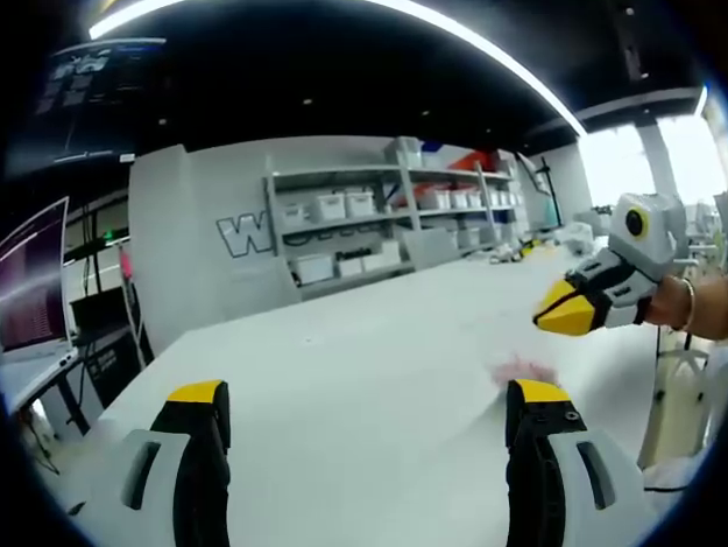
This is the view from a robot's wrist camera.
camera to the point at (x=503, y=167) distance pls 11.4 feet
Which has the larger distance to the camera, the point at (x=346, y=216) or the point at (x=446, y=146)? the point at (x=446, y=146)
Estimate depth: the point at (x=398, y=167). 7.6 feet
Find the distance between the point at (x=360, y=201) and the camera. 7.4 feet
what is distance of the point at (x=302, y=254) to the camera 7.8 feet
The point at (x=188, y=222) is how far from the camera? 6.8 feet
How far are the point at (x=398, y=167) and the point at (x=346, y=216) from each other? 2.5 feet
